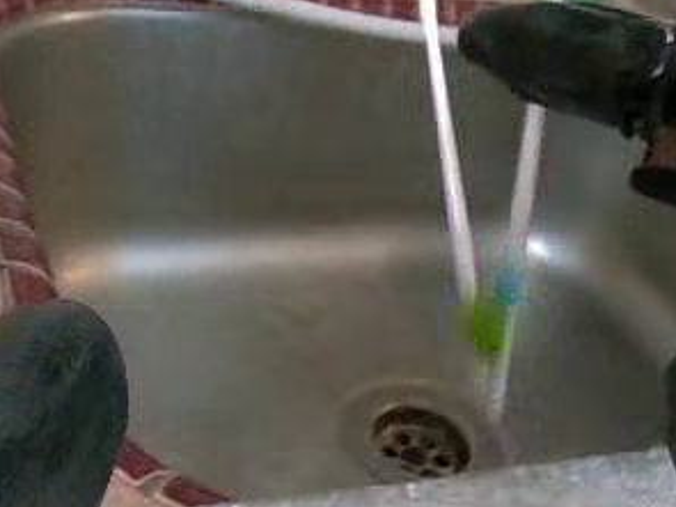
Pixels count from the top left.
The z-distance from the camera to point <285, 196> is fifty-one centimetres.
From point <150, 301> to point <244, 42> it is fourteen centimetres.
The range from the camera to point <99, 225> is forty-six centimetres.
